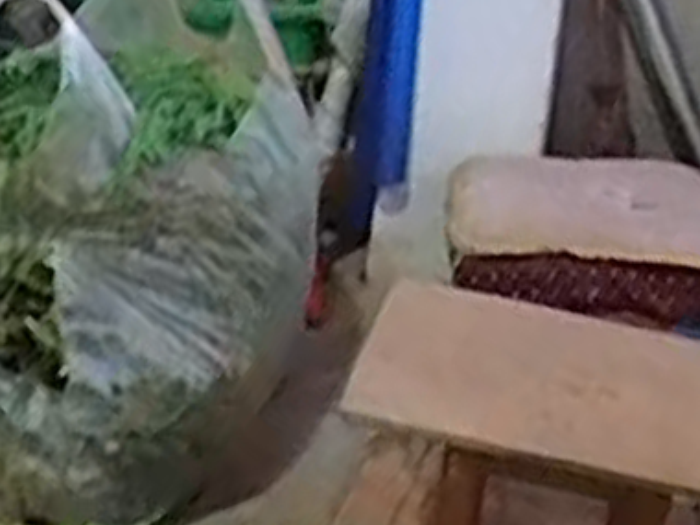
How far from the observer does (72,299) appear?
1.396 m

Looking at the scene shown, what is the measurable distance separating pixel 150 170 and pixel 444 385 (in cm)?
38.5

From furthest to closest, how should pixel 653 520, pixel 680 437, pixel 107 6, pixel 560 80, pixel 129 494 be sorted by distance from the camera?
pixel 560 80 → pixel 107 6 → pixel 129 494 → pixel 653 520 → pixel 680 437

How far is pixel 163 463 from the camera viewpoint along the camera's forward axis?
5.061 ft

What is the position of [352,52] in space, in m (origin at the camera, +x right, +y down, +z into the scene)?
(0.004, -0.331, 2.117)

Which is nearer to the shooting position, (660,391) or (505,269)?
(660,391)

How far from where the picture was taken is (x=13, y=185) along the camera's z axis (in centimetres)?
136.8

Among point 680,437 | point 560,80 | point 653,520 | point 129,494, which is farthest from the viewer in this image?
point 560,80

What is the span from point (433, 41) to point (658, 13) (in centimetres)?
39.2

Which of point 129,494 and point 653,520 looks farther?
point 129,494

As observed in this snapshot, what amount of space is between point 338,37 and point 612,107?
46.3 cm

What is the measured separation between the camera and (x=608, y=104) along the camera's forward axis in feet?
7.122

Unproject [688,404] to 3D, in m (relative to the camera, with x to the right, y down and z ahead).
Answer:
(0.322, 0.135, 1.277)

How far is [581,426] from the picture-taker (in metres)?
1.238

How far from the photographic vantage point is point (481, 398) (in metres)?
1.232

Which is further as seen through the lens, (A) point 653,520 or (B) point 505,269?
(B) point 505,269

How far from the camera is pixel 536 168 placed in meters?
1.954

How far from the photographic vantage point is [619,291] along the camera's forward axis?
1.746 m

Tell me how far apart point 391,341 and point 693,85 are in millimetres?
1158

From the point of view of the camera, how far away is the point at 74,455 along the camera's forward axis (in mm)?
1485

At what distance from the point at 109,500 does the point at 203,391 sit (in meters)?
0.164

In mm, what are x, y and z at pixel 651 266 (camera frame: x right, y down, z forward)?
(394, 5, 1751)

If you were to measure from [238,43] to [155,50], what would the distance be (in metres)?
0.110
